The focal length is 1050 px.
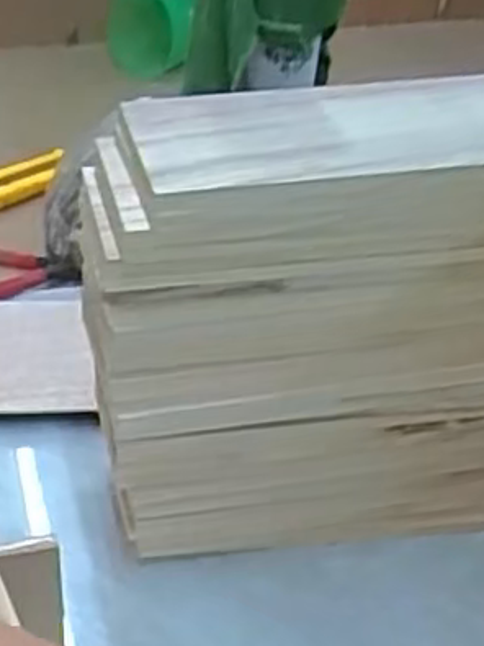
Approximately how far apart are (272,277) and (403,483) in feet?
0.530

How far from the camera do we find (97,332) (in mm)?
463

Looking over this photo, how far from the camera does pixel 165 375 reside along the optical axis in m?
0.479

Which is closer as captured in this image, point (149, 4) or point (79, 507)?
point (79, 507)

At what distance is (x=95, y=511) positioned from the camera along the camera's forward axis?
0.589 metres

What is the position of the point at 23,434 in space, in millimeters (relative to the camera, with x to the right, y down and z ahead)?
(-131, 66, 624)

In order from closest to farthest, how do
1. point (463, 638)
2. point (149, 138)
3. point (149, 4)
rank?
point (149, 138) → point (463, 638) → point (149, 4)

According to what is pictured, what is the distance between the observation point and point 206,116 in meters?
0.466

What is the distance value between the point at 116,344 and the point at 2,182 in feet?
1.289

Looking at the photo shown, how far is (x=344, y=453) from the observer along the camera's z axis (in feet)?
1.768

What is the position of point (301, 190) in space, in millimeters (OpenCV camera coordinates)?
(23, -52, 442)

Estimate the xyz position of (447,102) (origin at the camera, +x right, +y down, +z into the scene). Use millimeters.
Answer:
(87, -92, 484)

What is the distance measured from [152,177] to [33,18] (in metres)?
0.774

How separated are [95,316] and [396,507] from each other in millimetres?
215

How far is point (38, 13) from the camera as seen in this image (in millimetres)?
1150

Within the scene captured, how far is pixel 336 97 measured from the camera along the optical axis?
485 millimetres

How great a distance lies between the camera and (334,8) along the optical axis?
72.0 cm

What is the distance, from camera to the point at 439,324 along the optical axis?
504 millimetres

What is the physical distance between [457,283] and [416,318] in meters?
0.023

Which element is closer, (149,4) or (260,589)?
(260,589)

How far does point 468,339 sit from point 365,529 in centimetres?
13.1

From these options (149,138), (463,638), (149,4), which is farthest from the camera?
(149,4)
